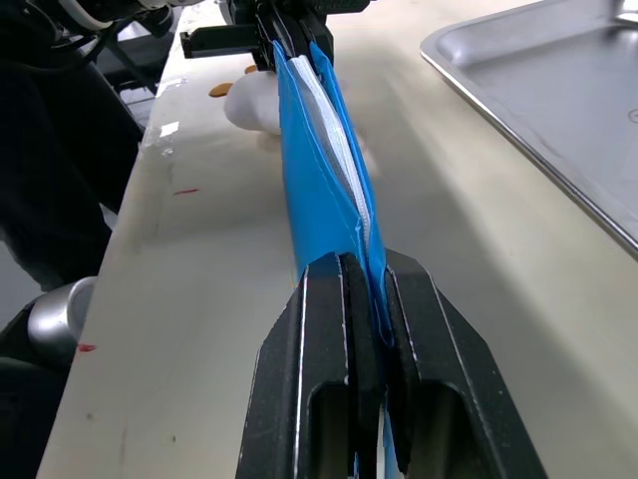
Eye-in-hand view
Input: Who is nearer to the camera, the point at (373,53) or the blue folds at (319,169)?
Output: The blue folds at (319,169)
Input: Who is nearer to the camera, the point at (55,356) or the point at (197,253)?
Output: The point at (197,253)
Input: Who is nearer to the camera, the point at (483,236) or the point at (132,412)?
Output: The point at (132,412)
Input: Who is nearer to the camera, the point at (592,231) or the point at (383,155)?
Output: The point at (592,231)
Input: how far between the point at (55,356) and the blue folds at (319,169)
Output: About 344 mm
Input: how far between the point at (197,253) and the point at (373,53)
Output: About 249 mm
Input: If you measured straight from the point at (592,231) to the point at (383,155) with a ruler, what would you get?
Output: About 116 mm
Input: Distance of the point at (132,412) relative to the point at (483,236)?
Output: About 169 mm
